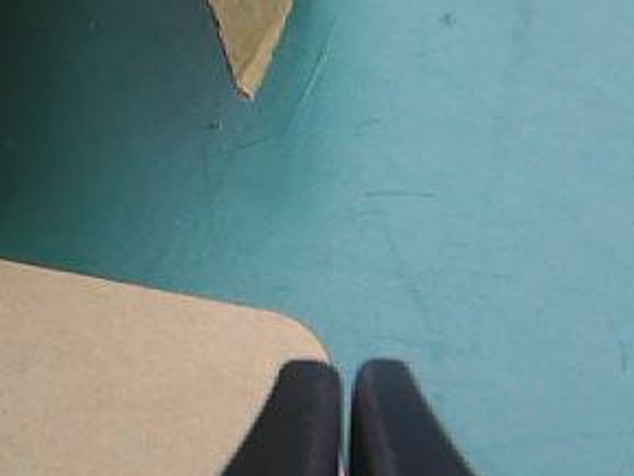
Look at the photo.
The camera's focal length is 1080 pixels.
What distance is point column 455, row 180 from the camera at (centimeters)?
28.5

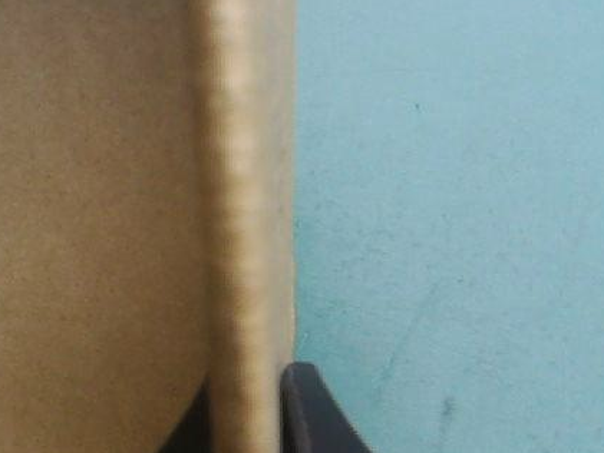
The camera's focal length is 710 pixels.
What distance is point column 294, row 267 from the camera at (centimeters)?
34.3

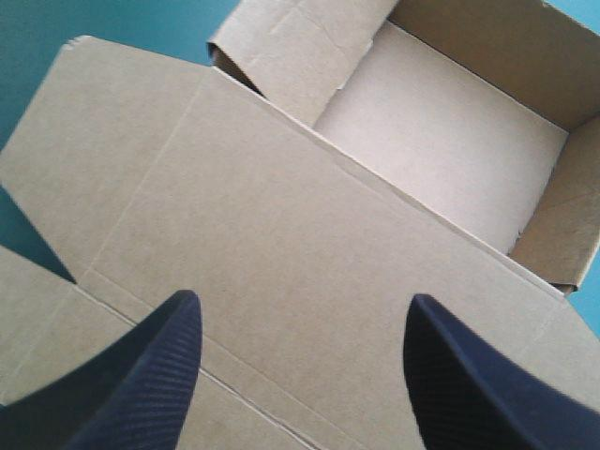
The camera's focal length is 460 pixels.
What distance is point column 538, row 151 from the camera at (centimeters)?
44.6

